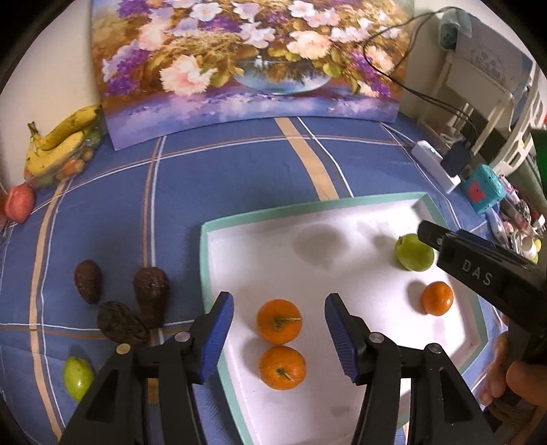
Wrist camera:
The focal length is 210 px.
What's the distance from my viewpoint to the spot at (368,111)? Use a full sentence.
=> The distance from the camera to the spot at (368,111) is 34.9 cm.
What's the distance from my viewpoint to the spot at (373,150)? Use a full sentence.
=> The distance from the camera to the spot at (373,150) is 30.8 cm.
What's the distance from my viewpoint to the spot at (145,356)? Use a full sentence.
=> The distance from the camera to the spot at (145,356) is 6.5 cm.
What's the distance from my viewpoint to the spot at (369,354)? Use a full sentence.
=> The distance from the camera to the spot at (369,354) is 6.9 cm.
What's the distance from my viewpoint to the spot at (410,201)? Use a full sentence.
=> The distance from the camera to the spot at (410,201) is 24.4 cm.
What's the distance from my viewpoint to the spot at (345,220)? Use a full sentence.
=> The distance from the camera to the spot at (345,220) is 22.8 cm.
